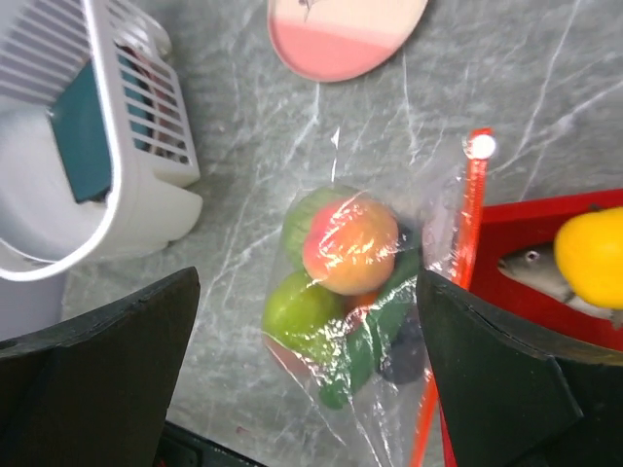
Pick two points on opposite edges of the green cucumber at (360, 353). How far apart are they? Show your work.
True span ≈ 14.8 cm
Edge pixels: (328, 407), (419, 256)
Apparent span = sqrt((419 - 328)^2 + (407 - 256)^2) = 176 px
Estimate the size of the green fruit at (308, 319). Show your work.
True span ≈ 7.0 cm
Edge pixels: (271, 293), (335, 338)
Apparent span = sqrt((335 - 271)^2 + (338 - 293)^2) = 78 px
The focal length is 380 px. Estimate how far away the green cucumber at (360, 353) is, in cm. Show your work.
Distance from the camera = focal length * true span / apparent span = 380 * 14.8 / 176 = 32.0 cm
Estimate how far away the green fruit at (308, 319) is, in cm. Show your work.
Distance from the camera = focal length * true span / apparent span = 380 * 7.0 / 78 = 34.1 cm
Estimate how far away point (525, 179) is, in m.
0.368
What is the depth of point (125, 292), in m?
0.609
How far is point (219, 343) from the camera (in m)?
0.521
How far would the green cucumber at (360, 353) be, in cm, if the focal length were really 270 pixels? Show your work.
Distance from the camera = focal length * true span / apparent span = 270 * 14.8 / 176 = 22.7 cm
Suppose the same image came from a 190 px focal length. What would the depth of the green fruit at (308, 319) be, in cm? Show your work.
Distance from the camera = focal length * true span / apparent span = 190 * 7.0 / 78 = 17.1 cm
